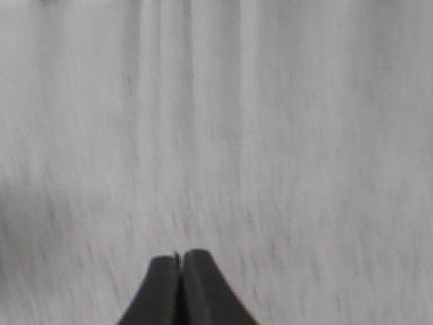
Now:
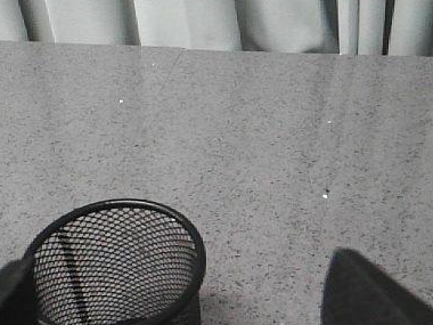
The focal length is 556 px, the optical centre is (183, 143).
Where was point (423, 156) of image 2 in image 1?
[226, 52]
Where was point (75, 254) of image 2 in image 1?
out of view
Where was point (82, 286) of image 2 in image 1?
out of view
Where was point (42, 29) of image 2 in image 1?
out of view
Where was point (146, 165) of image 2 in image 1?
out of view
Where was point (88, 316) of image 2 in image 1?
out of view
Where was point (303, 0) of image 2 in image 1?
out of view
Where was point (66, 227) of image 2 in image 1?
out of view
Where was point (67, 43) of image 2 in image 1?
out of view
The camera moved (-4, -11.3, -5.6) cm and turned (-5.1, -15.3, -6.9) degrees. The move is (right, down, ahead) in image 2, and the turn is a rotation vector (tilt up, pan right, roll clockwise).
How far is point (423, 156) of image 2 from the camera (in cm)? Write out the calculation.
In image 1: (226, 52)
Lens distortion: small
With the camera's turn undone = (226, 52) rotated by (5.1, 15.3, 6.9) degrees = (399, 9)
Disparity in y = 9 - 156 = -147 px
Pixels from centre = 9 - 143 = -134 px
Depth = (focal length * move down - pixels from centre * move ahead) / disparity = (556 * (-11.3) - (-134) * (-5.6)) / (-147) = (-6282.8 - 750.4) / (-147) = -7033.2 / (-147) = 47.8 cm
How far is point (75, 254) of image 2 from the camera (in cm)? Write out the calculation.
In image 1: out of view, so can't triangulate
Depth by eye: about 30.4 cm
